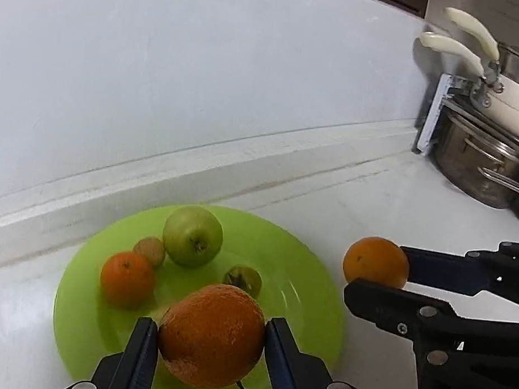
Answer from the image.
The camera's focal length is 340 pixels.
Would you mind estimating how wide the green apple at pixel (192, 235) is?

5.1 centimetres

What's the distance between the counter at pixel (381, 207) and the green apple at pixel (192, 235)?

Just about 27.6 centimetres.

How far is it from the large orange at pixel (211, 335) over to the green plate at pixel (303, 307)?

That's roughly 17.5 centimetres.

